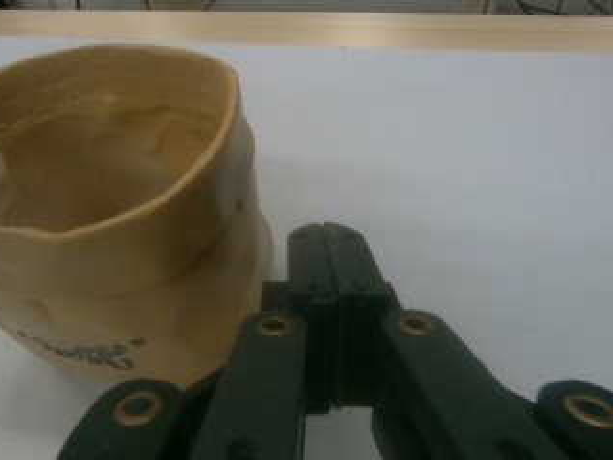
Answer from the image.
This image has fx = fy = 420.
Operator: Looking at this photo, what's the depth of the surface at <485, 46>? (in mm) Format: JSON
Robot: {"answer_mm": 282}
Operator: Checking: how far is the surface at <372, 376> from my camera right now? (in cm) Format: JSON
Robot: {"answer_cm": 7.2}
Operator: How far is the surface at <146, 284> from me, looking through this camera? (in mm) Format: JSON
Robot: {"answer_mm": 69}
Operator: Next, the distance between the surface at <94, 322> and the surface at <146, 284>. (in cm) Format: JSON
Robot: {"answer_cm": 1.3}
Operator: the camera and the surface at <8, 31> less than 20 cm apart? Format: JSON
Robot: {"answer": false}
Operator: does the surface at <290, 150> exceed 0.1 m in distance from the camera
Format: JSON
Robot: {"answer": true}
